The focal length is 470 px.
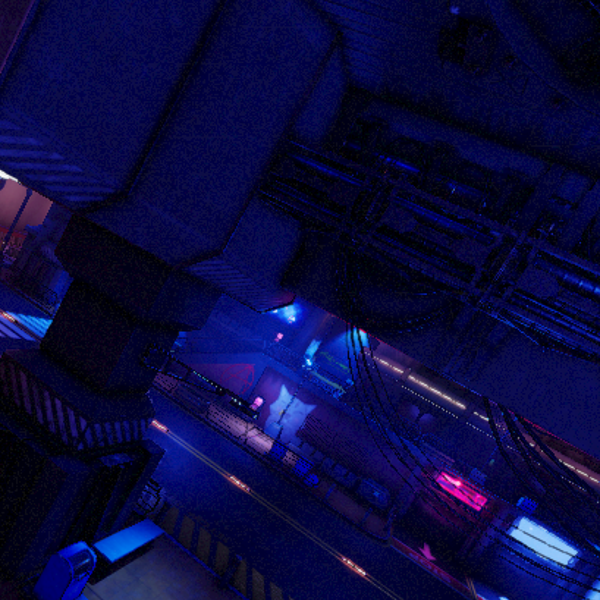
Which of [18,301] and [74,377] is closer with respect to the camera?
[74,377]

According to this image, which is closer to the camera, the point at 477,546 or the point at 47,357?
the point at 47,357

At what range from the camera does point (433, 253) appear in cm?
908

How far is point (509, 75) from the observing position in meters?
6.45

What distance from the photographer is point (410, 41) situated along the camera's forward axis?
889cm

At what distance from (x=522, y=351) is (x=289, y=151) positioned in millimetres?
7029

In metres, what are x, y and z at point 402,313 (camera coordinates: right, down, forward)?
(2.53, 0.43, 12.29)

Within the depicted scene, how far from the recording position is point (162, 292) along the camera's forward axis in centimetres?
980

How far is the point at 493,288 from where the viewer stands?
8.45 m

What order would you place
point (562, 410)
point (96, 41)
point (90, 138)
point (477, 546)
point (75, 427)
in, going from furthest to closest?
point (477, 546), point (562, 410), point (75, 427), point (90, 138), point (96, 41)

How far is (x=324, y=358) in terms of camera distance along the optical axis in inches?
2053

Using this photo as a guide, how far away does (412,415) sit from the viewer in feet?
120

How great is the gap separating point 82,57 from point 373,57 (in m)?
5.52

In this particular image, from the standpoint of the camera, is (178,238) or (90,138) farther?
(178,238)

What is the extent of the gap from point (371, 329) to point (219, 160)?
5203 millimetres

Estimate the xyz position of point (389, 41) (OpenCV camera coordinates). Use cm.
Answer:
(149, -442, 916)

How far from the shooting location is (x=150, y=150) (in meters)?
8.39

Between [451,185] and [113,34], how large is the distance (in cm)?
754

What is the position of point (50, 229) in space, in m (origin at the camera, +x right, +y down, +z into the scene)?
(-19.60, -5.34, 35.94)

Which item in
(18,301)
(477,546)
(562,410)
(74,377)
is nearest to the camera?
(74,377)

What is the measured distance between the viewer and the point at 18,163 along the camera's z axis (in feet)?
22.6

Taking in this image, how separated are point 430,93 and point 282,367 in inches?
986

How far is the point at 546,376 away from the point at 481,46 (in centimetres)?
783
